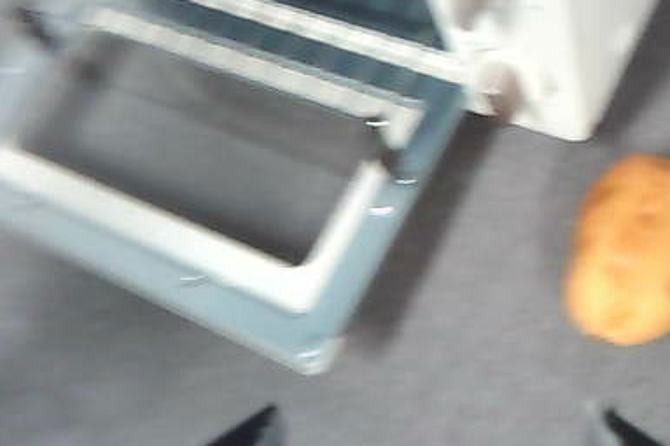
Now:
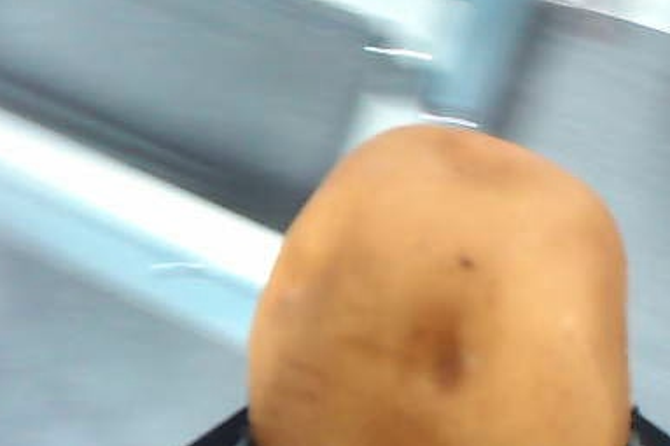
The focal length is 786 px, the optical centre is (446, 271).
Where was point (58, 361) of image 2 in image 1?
[85, 376]
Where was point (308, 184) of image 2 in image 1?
[302, 242]
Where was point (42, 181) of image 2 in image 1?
[109, 221]
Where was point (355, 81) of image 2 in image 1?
[345, 172]
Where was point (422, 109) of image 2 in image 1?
[390, 189]
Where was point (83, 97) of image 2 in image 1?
[143, 181]
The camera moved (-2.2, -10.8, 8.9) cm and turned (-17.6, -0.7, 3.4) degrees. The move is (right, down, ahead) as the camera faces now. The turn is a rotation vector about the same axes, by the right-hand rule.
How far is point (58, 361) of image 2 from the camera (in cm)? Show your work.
Same point in image 1: (85, 376)
Lens distortion: small
Corrected for the turn = (85, 376) rotated by (17.6, 0.7, -3.4) degrees = (95, 154)
Shift in y = 154 - 361 = -207 px
Pixels from centre = 154 - 271 = -117 px
Depth = (focal length * move down - pixels from centre * move ahead) / shift = (786 * (-10.8) - (-117) * 8.9) / (-207) = (-8488.8 - (-1041.3)) / (-207) = -7447.5 / (-207) = 36.0 cm
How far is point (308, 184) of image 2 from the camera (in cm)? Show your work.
Same point in image 1: (302, 242)
Lens distortion: small
Corrected for the turn = (302, 242) rotated by (17.6, 0.7, -3.4) degrees = (295, -1)
Shift in y = -1 - 184 = -185 px
Pixels from centre = -1 - 271 = -272 px
Depth = (focal length * move down - pixels from centre * move ahead) / shift = (786 * (-10.8) - (-272) * 8.9) / (-185) = (-8488.8 - (-2420.8)) / (-185) = -6068 / (-185) = 32.8 cm
